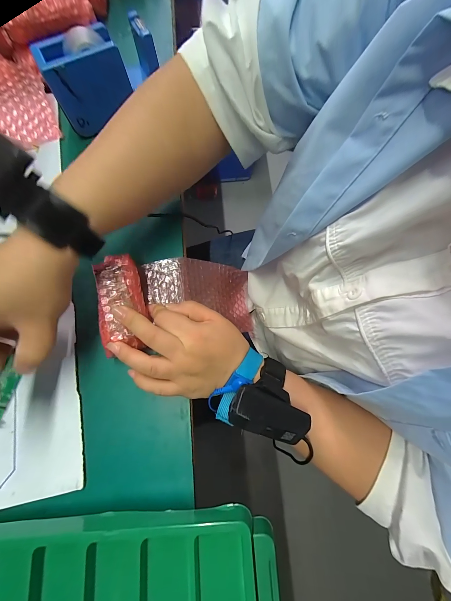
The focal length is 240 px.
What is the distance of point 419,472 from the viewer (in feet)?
0.66

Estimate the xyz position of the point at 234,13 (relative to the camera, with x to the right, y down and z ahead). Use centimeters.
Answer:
(0.7, -22.0, 18.4)

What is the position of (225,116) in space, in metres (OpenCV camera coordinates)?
(0.000, -0.165, 0.215)

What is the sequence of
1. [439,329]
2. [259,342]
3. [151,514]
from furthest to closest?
[259,342] → [151,514] → [439,329]

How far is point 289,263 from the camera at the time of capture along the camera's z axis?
0.865ft

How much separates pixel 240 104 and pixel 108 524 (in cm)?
36.6

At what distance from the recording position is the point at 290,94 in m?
0.19

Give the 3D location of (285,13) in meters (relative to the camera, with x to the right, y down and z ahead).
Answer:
(0.040, -0.193, 0.162)

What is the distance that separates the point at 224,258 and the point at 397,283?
0.35m

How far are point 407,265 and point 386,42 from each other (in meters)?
0.13

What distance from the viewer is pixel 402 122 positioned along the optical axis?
0.15 meters

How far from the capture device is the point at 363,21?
14.7 centimetres

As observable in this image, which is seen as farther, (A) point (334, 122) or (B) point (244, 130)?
(B) point (244, 130)

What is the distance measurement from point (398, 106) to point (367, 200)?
0.174 ft

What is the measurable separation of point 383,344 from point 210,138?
0.23 metres

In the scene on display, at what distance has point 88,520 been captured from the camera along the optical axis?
19.9cm

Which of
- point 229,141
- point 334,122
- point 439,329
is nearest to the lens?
point 439,329

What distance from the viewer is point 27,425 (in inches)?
9.30

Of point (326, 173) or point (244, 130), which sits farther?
point (244, 130)

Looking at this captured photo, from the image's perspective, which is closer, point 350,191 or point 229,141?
point 350,191

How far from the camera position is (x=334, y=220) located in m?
0.20

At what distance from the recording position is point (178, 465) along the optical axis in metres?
0.27

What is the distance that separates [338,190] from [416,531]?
27.2 cm
